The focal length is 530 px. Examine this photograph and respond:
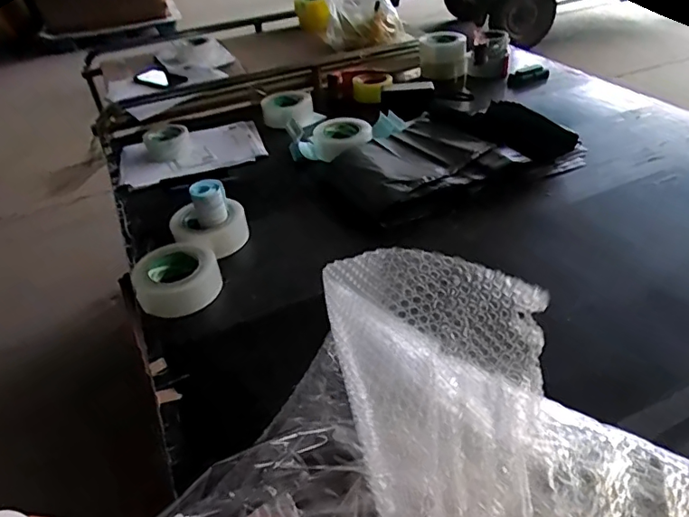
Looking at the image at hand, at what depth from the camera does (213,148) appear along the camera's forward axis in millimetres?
1020

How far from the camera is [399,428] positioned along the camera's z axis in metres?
0.35

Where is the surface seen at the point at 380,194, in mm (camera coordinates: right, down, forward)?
(59, -105, 863)

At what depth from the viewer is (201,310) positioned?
2.415ft

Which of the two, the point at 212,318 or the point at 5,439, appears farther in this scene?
the point at 5,439

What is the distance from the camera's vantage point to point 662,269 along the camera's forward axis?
0.78 meters

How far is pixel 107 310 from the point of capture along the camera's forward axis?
1.57m

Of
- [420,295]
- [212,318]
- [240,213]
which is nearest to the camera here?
[420,295]

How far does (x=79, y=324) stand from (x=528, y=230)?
4.259 ft

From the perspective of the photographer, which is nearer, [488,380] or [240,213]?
[488,380]

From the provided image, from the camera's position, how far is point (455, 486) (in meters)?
0.34

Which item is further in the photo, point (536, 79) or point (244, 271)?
point (536, 79)

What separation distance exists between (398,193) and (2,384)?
152.6 cm

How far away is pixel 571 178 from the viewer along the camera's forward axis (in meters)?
0.95

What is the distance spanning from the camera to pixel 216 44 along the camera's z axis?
1.33 metres

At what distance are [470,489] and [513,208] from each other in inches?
24.47

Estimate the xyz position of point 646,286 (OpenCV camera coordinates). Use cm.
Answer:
(43.0, 3.9, 74.7)

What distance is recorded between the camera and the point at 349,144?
1.01 metres

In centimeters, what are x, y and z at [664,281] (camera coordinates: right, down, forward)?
(46.1, 3.3, 75.9)

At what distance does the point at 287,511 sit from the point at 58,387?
1678 mm

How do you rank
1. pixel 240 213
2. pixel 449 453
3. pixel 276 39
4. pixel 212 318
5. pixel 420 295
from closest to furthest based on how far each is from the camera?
pixel 449 453
pixel 420 295
pixel 212 318
pixel 240 213
pixel 276 39

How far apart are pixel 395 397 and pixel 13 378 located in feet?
5.64

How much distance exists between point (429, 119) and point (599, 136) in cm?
35.0
